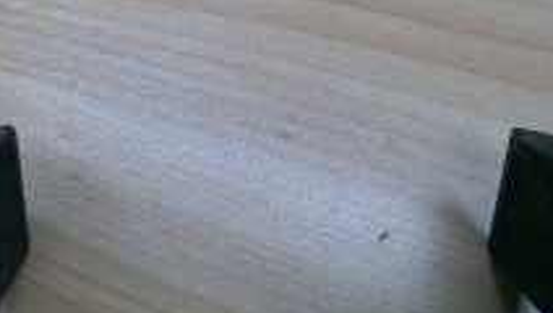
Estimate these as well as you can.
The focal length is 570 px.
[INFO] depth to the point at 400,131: 4 inches
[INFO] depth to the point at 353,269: 4 inches
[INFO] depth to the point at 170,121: 4 inches
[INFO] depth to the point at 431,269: 4 inches
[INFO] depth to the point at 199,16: 5 inches
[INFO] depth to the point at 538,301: 3 inches
